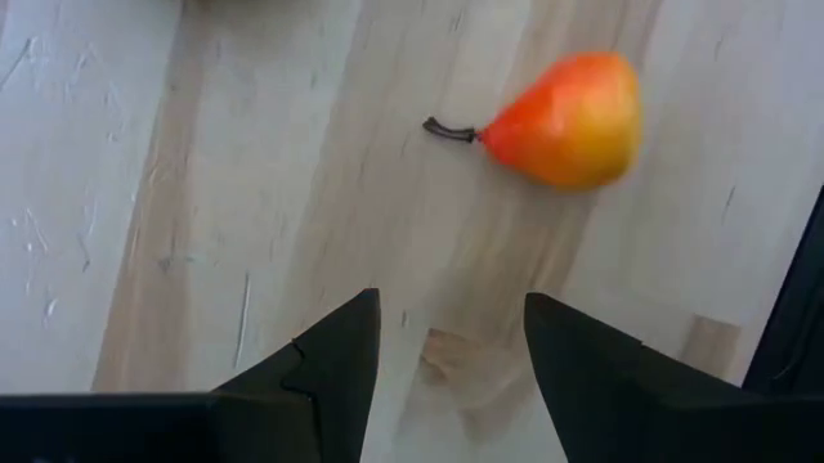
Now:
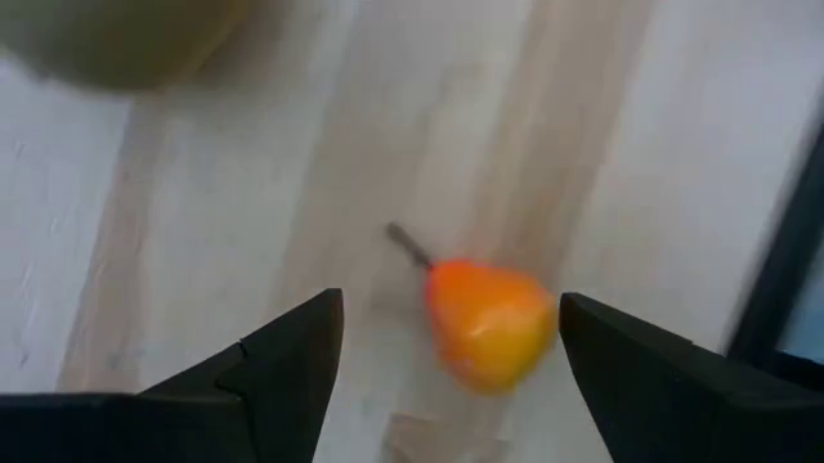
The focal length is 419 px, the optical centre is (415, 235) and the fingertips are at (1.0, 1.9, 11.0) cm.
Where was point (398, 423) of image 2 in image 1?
[436, 338]
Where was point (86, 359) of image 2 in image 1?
[140, 262]
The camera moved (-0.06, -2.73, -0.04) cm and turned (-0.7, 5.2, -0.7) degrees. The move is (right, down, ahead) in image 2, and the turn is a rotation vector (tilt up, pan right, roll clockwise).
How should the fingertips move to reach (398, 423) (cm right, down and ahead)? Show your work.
In image 1: (436, 338)
Lens distortion: small
Without the rotation = (436, 338) rotated by (0.7, -5.2, 0.7) degrees = (397, 333)
Parallax in y = 333 − 423 = -90 px
Pixels from centre = 333 − 235 = 98 px
Depth = (focal length × move down − pixels from centre × move ahead) / parallax = (419 × (-2.73) − 98 × (-0.04)) / (-90) = (-1143.87 − (-3.92)) / (-90) = -1139.95 / (-90) = 12.7 cm
Right of the camera = (x − centre x) × depth / focal length = (398 − 415) × 12.7 / 419 = -0.5 cm
Down from the camera = (y − centre y) × depth / focal length = (423 − 235) × 12.7 / 419 = 5.7 cm
Offset = (right, down, depth) − fingertips = (-0.5, 5.7, 12.7) − (1.0, 1.9, 11.0) = (-1.5, 3.8, 1.7) cm
Between the fingers? no
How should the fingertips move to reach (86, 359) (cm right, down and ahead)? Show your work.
In image 1: (140, 262)
Lens distortion: small
Without the rotation = (140, 262) rotated by (0.7, -5.2, 0.7) degrees = (82, 255)
Parallax in y = 255 − 359 = -104 px
Pixels from centre = 255 − 235 = 20 px
Depth = (focal length × move down − pixels from centre × move ahead) / parallax = (419 × (-2.73) − 20 × (-0.04)) / (-104) = (-1143.87 − (-0.8)) / (-104) = -1143.07 / (-104) = 11.0 cm
Right of the camera ≈ -8.8 cm
Down from the camera ≈ 3.3 cm
Offset = (right, down, depth) − fingertips = (-8.8, 3.3, 11.0) − (1.0, 1.9, 11.0) = (-9.8, 1.4, 0.0) cm
Between the fingers? no
